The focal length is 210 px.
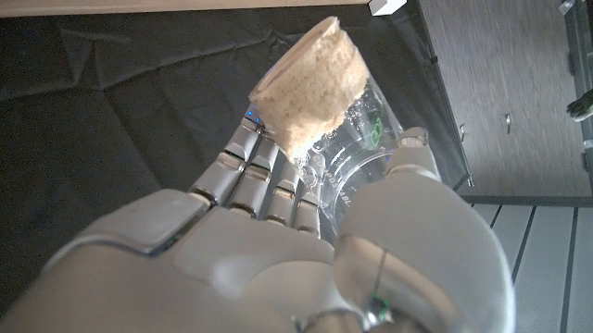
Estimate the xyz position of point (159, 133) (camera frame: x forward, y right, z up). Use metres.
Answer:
(0.410, -0.279, 0.074)

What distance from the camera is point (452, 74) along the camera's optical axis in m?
1.653

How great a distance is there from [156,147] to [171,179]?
6.5cm

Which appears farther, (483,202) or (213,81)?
(483,202)

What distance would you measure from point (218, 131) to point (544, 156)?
85.41 inches

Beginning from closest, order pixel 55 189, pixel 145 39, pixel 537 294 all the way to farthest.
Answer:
pixel 55 189
pixel 145 39
pixel 537 294

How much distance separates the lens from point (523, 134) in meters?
1.491

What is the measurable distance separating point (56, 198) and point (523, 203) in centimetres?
258.2

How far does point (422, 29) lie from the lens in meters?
0.931

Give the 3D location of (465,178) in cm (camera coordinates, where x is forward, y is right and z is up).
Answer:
(101.3, 81.5, -1.9)

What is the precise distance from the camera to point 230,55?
18.97 inches

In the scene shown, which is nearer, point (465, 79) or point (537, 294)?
point (537, 294)

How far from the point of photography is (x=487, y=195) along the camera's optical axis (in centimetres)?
184.6

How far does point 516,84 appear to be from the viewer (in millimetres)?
1406

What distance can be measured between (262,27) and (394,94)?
1.737ft

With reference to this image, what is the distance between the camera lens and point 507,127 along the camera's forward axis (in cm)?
154.1

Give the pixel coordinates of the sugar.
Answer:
(310, 88)

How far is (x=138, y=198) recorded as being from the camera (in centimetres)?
39.1
